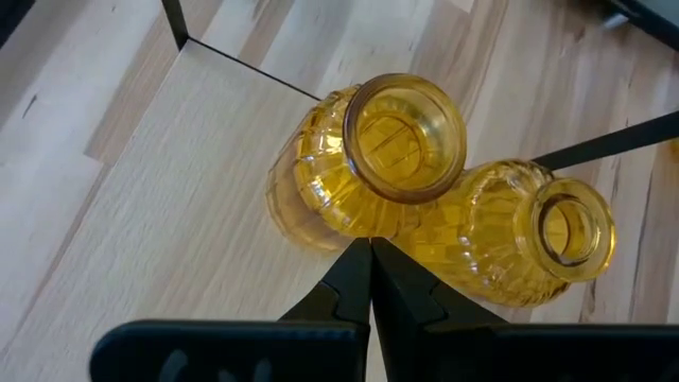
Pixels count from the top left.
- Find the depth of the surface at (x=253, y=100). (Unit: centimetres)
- Approx. 19.6 centimetres.
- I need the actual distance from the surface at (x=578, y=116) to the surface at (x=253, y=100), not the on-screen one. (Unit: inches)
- Approx. 11.4 inches.
